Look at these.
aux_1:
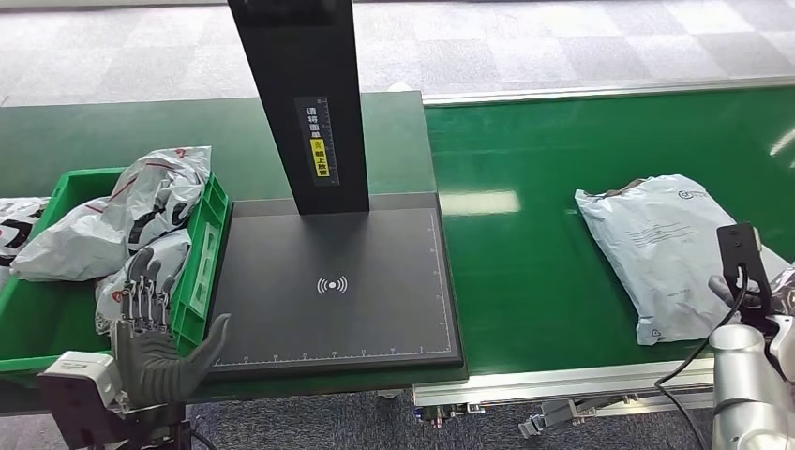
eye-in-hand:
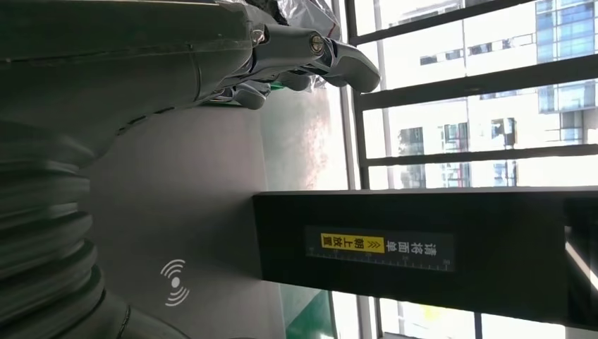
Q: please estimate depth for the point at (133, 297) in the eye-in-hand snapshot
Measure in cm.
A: 30.8
